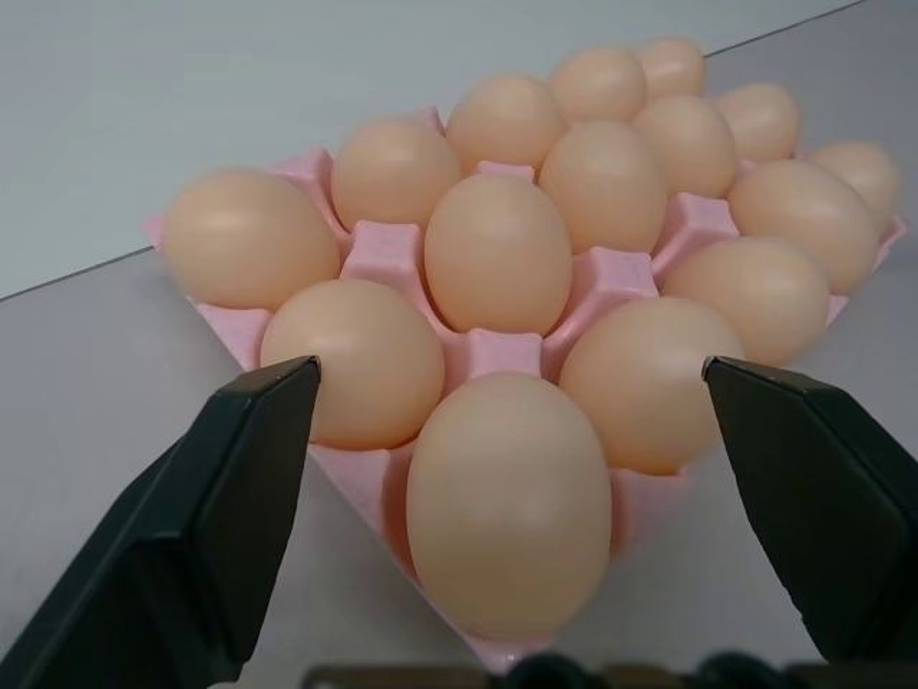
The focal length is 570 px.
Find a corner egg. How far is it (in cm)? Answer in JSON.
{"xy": [508, 504], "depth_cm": 8.6}
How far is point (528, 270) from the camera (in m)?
0.134
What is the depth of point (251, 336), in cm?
12.4
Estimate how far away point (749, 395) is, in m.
0.089
